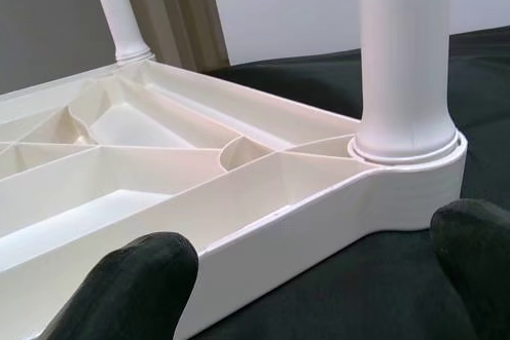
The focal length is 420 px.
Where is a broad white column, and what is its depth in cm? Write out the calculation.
Pixel: (406, 128)
Edge pixels: (362, 61), (447, 61)
Apparent span = 447 - 362 = 85 px
Physical span ≈ 3.1 cm
Depth = focal length · physical span / apparent span = 420 · 3.1 / 85 = 15.3 cm
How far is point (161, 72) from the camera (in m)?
0.406
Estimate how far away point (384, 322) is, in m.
0.143
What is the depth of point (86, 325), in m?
0.063
